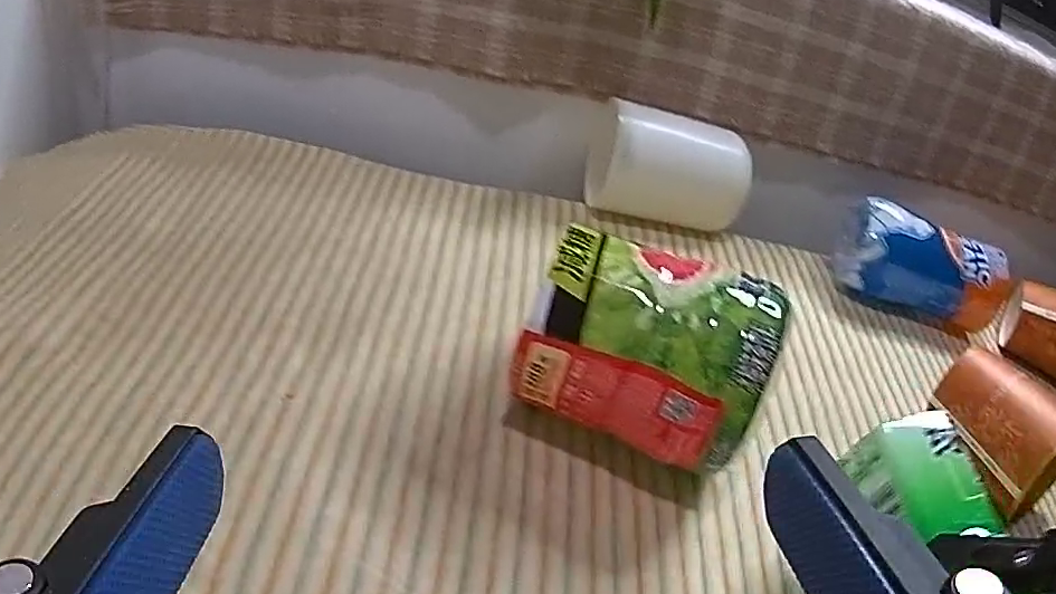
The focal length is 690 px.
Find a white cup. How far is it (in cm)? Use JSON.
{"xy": [669, 179], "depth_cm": 41.3}
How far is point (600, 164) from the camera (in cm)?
43.3
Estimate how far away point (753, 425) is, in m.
0.308
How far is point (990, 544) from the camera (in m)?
0.151
